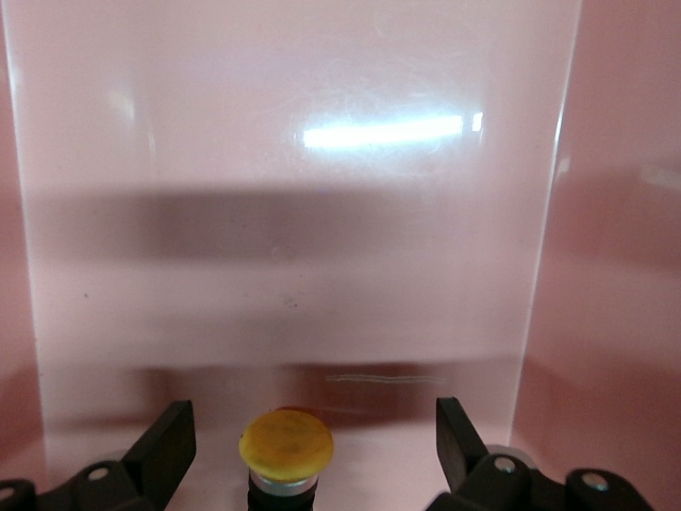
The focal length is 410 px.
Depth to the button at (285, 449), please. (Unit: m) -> 0.164 m
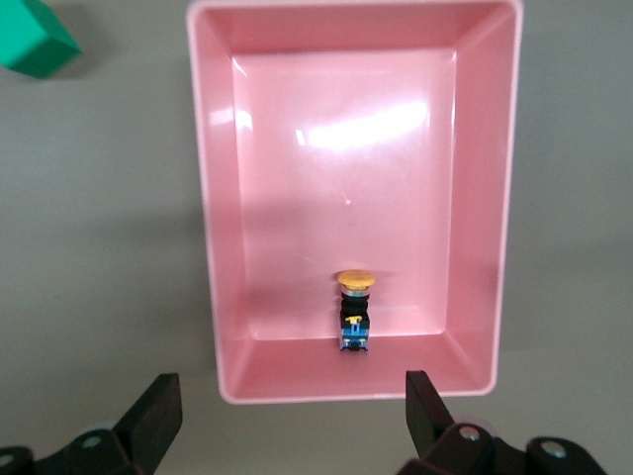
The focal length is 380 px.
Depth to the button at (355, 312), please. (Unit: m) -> 0.393 m
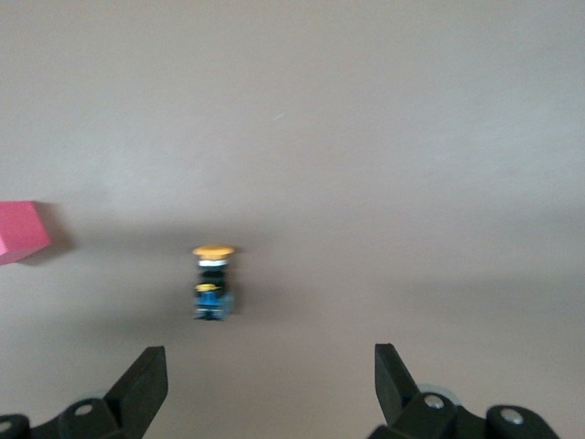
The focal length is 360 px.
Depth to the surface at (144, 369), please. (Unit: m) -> 0.128 m
